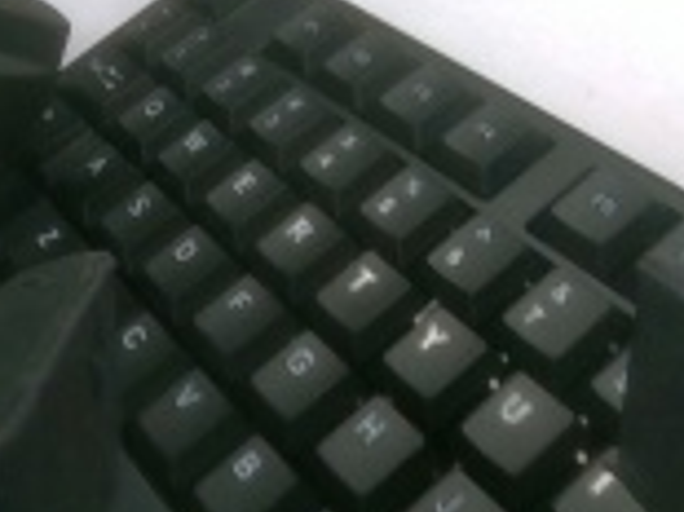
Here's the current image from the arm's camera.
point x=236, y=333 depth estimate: 7 inches
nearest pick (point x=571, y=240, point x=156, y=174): Point x=571, y=240
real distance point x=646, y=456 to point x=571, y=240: 3 inches
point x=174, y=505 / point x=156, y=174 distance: 3 inches
